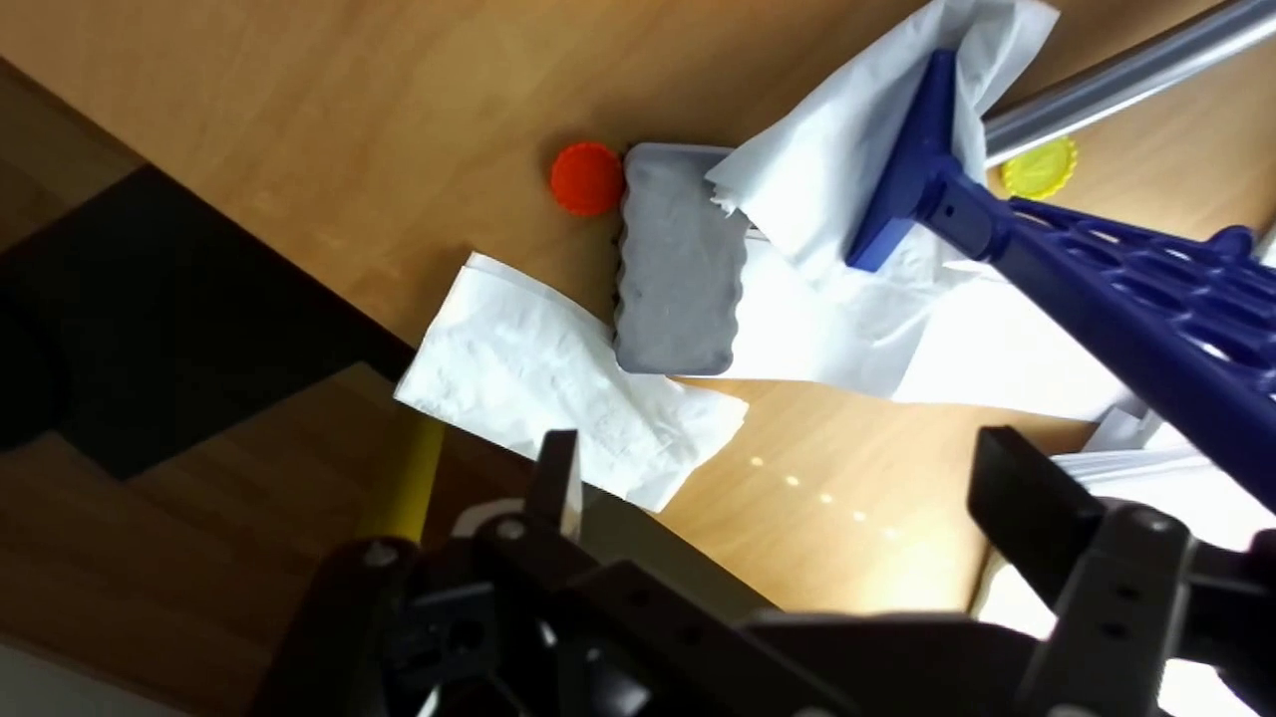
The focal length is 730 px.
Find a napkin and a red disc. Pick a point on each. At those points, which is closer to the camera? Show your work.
Napkin: at (569, 367), depth ≈ 37.0 cm
Red disc: at (586, 177), depth ≈ 31.7 cm
Compare the depths: 31.7 < 37.0
Closer: red disc
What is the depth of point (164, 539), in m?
1.390
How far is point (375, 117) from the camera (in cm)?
29.9
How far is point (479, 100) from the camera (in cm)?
29.9
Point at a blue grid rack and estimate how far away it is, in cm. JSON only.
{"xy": [1116, 308], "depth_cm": 20.9}
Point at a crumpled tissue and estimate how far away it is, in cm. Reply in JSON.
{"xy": [811, 169], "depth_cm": 31.3}
